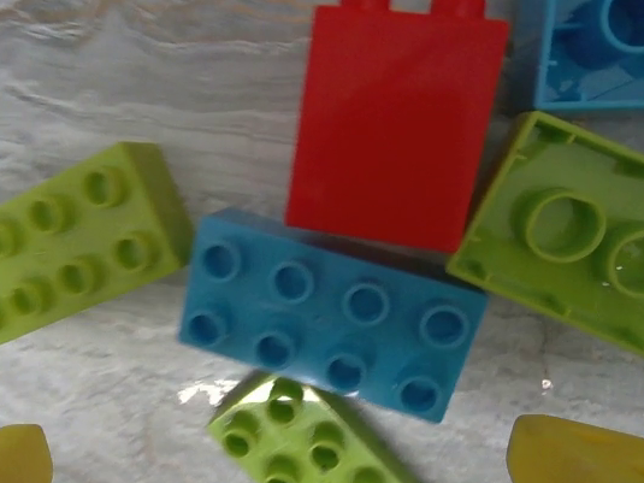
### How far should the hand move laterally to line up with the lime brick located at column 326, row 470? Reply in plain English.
For the lime brick located at column 326, row 470: 1.2cm to the right.

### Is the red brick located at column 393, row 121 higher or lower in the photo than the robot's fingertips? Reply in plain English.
In the photo, the red brick located at column 393, row 121 appears higher than the robot's fingertips.

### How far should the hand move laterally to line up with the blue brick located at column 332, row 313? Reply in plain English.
For the blue brick located at column 332, row 313: 1.2cm to the right.

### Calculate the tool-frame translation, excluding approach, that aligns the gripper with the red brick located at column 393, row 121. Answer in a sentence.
Aligning the claw with the red brick located at column 393, row 121 in gripper coordinates takes 1.9cm to the right and 6.0cm up.

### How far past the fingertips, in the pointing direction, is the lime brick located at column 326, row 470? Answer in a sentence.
The lime brick located at column 326, row 470 is 1.5cm ahead.

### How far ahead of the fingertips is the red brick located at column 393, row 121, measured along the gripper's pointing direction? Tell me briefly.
1.3cm along the approach axis.

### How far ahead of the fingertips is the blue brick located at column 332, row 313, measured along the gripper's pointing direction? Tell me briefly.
1.9cm forward.

